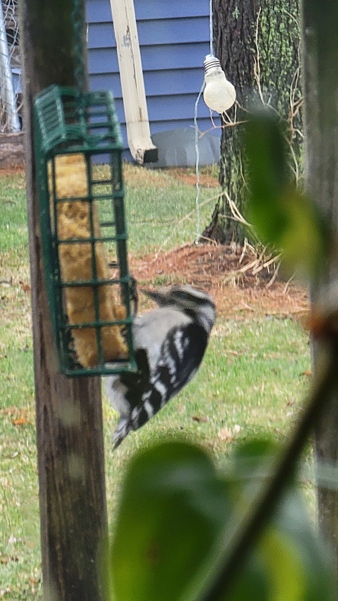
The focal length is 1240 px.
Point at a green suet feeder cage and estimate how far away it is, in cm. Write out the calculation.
Location: (84, 229)
Endpoints: (72, 87), (96, 373)
Apparent span = sqrt((96 - 72)^2 + (373 - 87)^2) = 287 px
Actual span: about 19.8 cm
Distance from the camera = focal length * actual span / apparent span = 1240 * 19.8 / 287 = 85.5 cm
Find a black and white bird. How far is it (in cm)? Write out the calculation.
Location: (162, 355)
Endpoints: (113, 445), (198, 289)
Apparent span = sqrt((198 - 113)^2 + (445 - 289)^2) = 178 px
Actual span: about 15.4 cm
Distance from the camera = focal length * actual span / apparent span = 1240 * 15.4 / 178 = 107.3 cm
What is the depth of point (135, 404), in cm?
105.9
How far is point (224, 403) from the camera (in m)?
1.497
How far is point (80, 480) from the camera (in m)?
0.868
